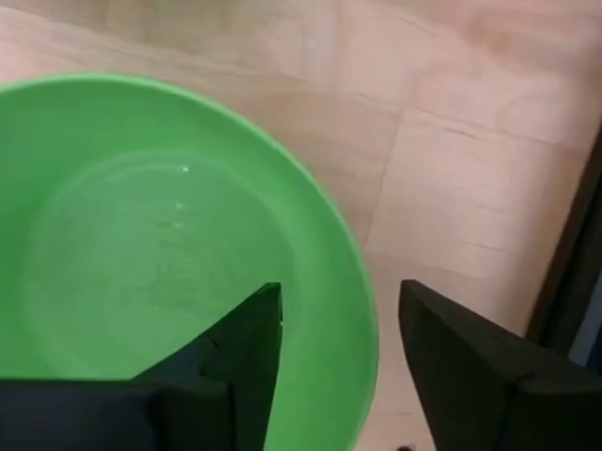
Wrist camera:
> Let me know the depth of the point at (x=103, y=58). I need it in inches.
5.3 inches or so.
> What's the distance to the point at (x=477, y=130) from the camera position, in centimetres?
13.7 centimetres.
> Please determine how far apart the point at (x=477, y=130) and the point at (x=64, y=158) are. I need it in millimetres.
Close to 137 millimetres.
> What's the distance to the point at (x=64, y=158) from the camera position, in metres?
Roughly 0.129 metres from the viewpoint.
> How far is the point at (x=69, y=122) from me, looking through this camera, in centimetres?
I'd say 11.9 centimetres.
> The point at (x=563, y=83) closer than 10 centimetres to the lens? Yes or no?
no
